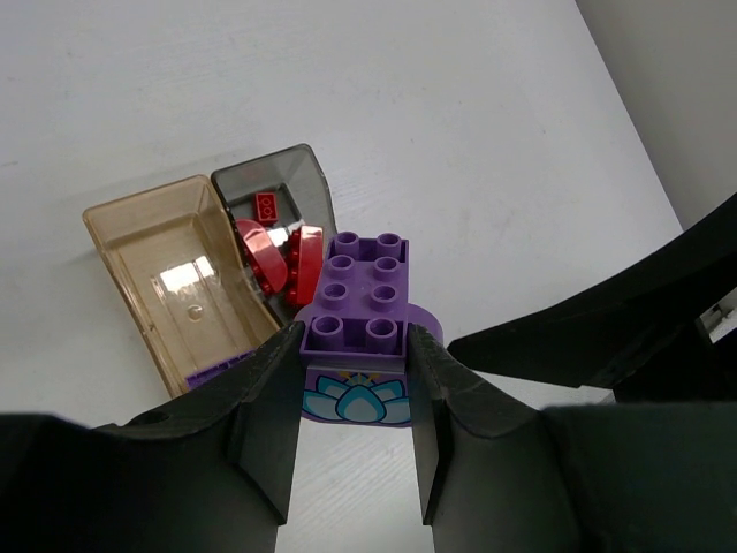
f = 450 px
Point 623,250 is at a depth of 57.0 centimetres.
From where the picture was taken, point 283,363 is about 11.0 centimetres away.
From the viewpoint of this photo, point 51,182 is 31.9 centimetres away.
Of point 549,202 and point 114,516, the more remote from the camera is point 549,202.
